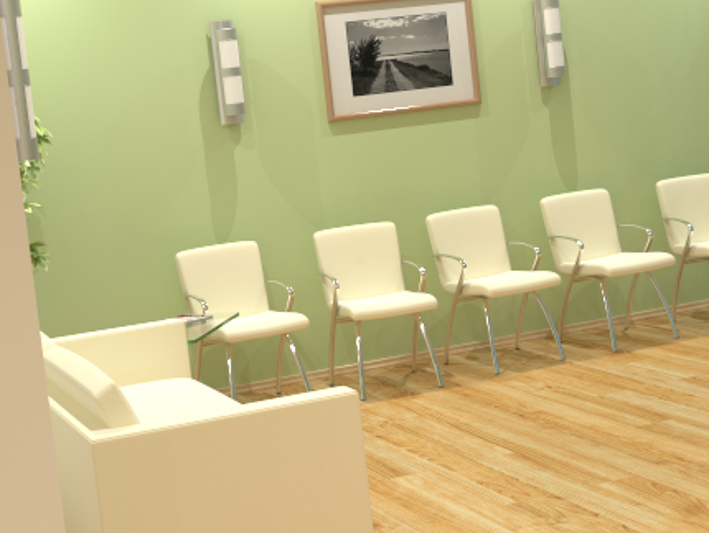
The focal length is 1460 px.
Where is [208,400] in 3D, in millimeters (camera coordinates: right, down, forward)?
(-583, 532, 5826)

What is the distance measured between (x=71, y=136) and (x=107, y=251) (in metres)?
0.67

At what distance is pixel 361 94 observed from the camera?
8.55 metres

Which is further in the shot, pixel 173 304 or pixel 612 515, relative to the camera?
pixel 173 304

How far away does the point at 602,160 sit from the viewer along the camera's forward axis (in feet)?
30.3

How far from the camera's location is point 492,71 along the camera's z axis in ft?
29.1

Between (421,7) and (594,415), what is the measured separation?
284cm

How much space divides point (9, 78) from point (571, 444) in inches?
134

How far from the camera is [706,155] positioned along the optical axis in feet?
31.2

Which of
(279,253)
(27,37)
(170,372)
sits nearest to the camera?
(170,372)

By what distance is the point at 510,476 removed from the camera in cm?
620

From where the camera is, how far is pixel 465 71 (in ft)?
28.9

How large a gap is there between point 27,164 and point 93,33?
1134 millimetres

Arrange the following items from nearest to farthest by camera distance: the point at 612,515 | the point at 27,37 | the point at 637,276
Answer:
the point at 612,515
the point at 27,37
the point at 637,276

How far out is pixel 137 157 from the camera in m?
8.06

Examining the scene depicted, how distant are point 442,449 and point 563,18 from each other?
341 centimetres

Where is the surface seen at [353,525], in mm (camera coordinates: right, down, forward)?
(-5, 822, 4687)

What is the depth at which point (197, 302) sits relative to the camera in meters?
8.00

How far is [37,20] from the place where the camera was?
778 centimetres

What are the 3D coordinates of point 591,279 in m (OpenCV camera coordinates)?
(1.40, 0.08, 8.80)

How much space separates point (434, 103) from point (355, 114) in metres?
0.52

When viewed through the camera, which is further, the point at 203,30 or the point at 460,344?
the point at 460,344
